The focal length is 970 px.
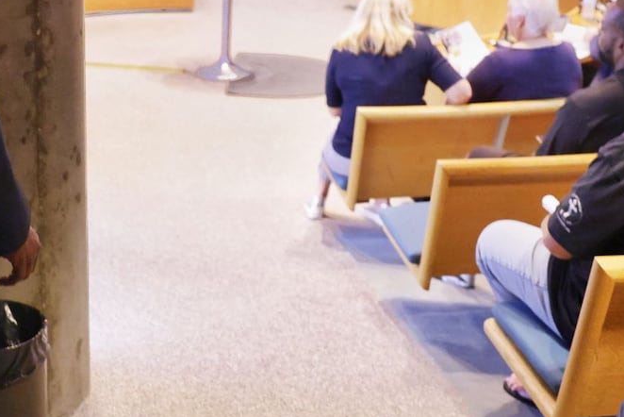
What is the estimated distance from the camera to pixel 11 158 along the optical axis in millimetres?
2346

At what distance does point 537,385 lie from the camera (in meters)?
2.38

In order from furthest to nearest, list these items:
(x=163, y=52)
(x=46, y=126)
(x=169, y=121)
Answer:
(x=163, y=52), (x=169, y=121), (x=46, y=126)

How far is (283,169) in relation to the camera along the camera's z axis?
15.5 ft

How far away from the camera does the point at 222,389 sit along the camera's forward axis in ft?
9.42

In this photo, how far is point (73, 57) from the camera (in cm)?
237

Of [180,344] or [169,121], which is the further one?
[169,121]

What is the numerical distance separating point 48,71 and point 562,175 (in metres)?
1.48

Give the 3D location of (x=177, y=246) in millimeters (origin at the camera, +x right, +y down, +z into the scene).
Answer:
(-530, 149, 3782)

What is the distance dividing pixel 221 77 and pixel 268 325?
124 inches

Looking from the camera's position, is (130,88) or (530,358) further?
(130,88)

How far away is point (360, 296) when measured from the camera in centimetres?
350

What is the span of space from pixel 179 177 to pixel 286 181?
501 mm

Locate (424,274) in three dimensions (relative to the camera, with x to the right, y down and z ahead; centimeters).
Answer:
(33, 19, 293)

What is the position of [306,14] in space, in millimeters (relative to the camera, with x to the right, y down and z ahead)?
(-48, -1640, 8137)

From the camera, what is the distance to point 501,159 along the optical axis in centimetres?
278

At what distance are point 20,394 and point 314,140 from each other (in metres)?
3.10

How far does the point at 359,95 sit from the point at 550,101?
714 mm

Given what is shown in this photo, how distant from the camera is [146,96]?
5703 mm

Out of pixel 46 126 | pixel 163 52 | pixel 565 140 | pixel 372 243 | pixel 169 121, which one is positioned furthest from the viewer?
pixel 163 52

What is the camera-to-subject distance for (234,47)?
6971 mm

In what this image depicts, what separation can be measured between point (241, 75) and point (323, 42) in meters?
1.24

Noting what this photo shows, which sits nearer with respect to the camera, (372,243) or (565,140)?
(565,140)
